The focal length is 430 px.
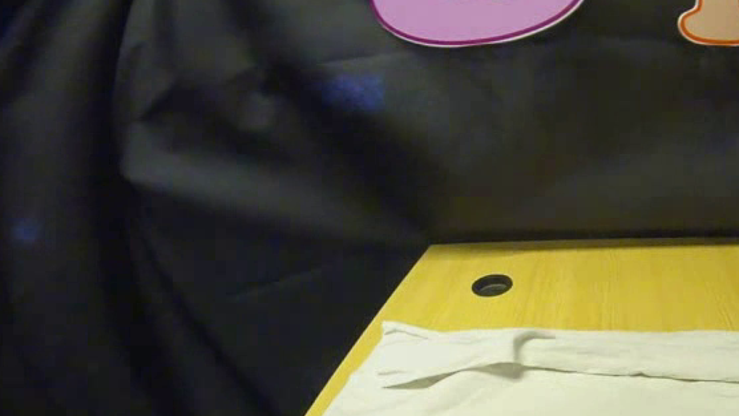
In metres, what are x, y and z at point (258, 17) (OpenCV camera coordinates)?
(-0.210, -0.335, 0.604)

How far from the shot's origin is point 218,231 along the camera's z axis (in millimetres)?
682

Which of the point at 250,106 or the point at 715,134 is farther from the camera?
the point at 250,106

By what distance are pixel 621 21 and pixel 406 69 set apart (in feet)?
0.93

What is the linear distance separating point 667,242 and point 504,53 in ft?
1.25

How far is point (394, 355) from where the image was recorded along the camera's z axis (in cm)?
42.4

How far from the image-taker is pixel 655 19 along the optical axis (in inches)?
14.90

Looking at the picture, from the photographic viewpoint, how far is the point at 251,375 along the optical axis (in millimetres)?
672

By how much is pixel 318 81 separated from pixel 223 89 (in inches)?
6.64

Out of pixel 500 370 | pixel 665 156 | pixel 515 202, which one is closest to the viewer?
pixel 500 370

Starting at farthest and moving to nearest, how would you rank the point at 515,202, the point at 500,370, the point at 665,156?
the point at 515,202 → the point at 665,156 → the point at 500,370

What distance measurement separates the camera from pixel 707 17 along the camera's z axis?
13.51 inches

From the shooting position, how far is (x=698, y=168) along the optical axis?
1.421ft

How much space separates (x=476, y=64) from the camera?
51.5cm

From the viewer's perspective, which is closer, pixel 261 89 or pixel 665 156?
pixel 665 156

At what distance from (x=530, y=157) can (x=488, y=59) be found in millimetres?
165

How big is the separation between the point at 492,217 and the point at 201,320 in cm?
51.3

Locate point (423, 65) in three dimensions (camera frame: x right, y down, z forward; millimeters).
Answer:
(55, -216, 548)

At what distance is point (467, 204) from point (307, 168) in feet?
0.85

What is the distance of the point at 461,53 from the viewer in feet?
1.69

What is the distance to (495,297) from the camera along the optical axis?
0.49 metres

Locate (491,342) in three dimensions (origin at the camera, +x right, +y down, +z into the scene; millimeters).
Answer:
(109, 142, 365)

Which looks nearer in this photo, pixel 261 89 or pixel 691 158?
pixel 691 158
